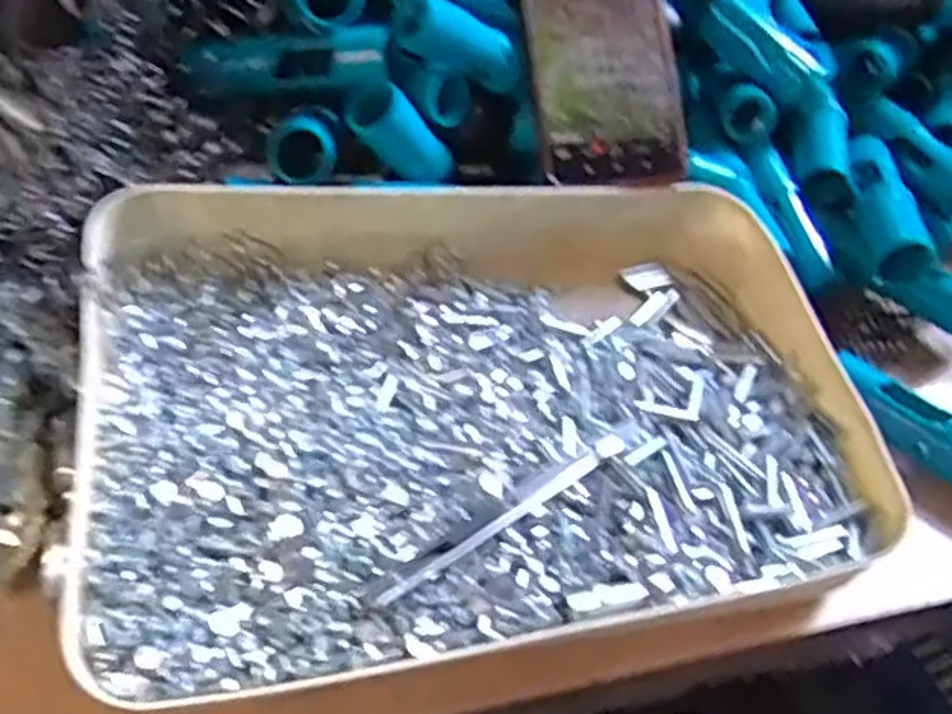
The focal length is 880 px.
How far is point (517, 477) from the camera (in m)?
0.363
